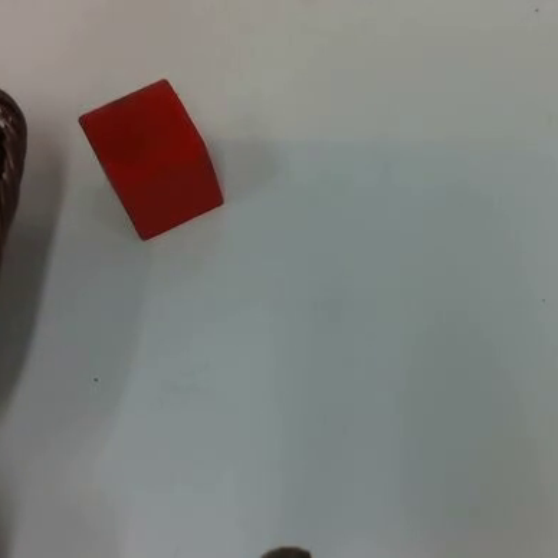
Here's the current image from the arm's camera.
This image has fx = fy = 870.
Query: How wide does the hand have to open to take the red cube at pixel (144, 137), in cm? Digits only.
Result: 4.8
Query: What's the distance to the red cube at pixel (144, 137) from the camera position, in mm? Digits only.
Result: 428
